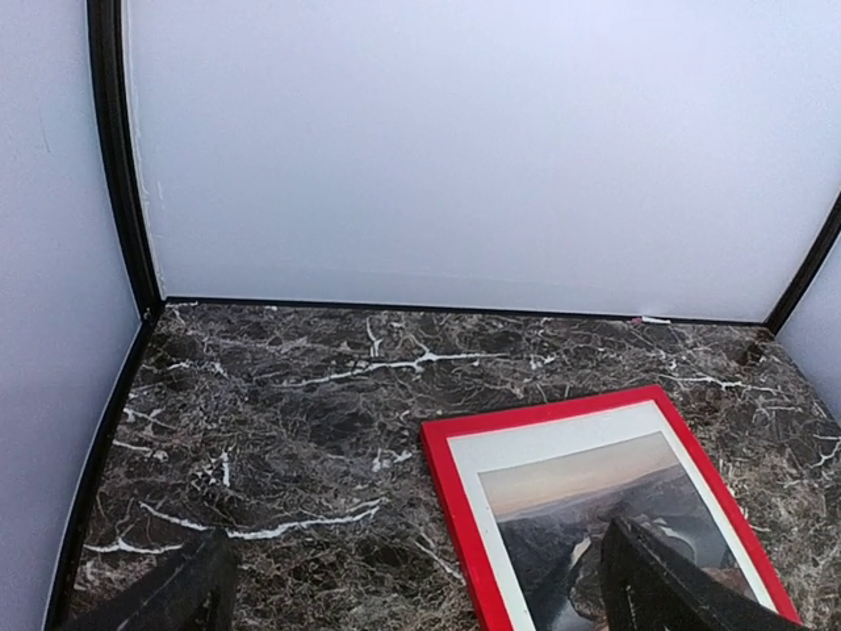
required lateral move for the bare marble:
left
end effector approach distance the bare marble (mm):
298
